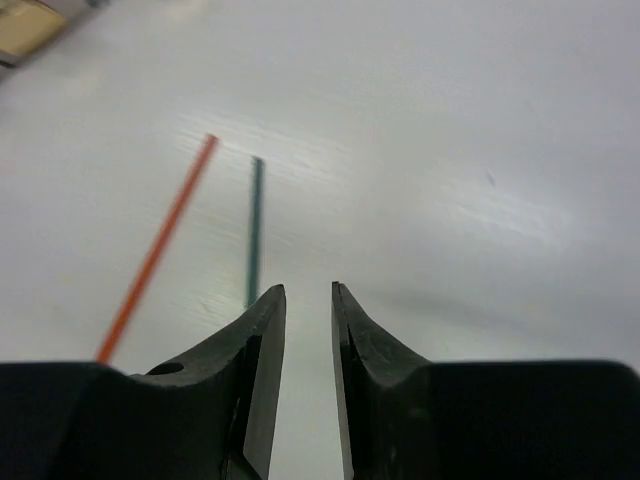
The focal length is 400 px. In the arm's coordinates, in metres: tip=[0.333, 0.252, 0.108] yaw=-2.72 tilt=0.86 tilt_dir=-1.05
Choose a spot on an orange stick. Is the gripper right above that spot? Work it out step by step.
Orange stick: pixel (136, 289)
Where the gripper would land: (330, 272)
Error right in the picture ≈ -0.120 m
Error up in the picture ≈ -0.010 m
Picture right, in the arm's axes = (cos(yaw), sin(yaw)) = (cos(-2.72), sin(-2.72)) = (-0.912, -0.409)
Picture up, in the arm's axes = (-sin(yaw), cos(yaw)) = (0.409, -0.912)
Move = error right × picture right + error up × picture up = -0.120 × (-0.912, -0.409) + (-0.010) × (0.409, -0.912) = (0.105, 0.058) m
New position = tip + move = (0.333, 0.252) + (0.105, 0.058) = (0.438, 0.310) m
Distance to move = √(0.105² + 0.058²) = 0.120 m
Lined up (within 0.02 m)? 0.120 ≥ 0.02, so no
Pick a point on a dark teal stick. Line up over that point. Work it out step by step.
Dark teal stick: pixel (258, 165)
Where the gripper would land: (330, 272)
Error right in the picture ≈ -0.040 m
Error up in the picture ≈ 0.062 m
Picture right, in the arm's axes = (cos(yaw), sin(yaw)) = (cos(-2.72), sin(-2.72)) = (-0.912, -0.409)
Picture up, in the arm's axes = (-sin(yaw), cos(yaw)) = (0.409, -0.912)
Move = error right × picture right + error up × picture up = -0.040 × (-0.912, -0.409) + 0.062 × (0.409, -0.912) = (0.062, -0.040) m
New position = tip + move = (0.333, 0.252) + (0.062, -0.040) = (0.395, 0.212) m
Distance to move = √(0.062² + (-0.040)²) = 0.074 m
Already lined up (within 0.02 m)? 0.074 ≥ 0.02, so no
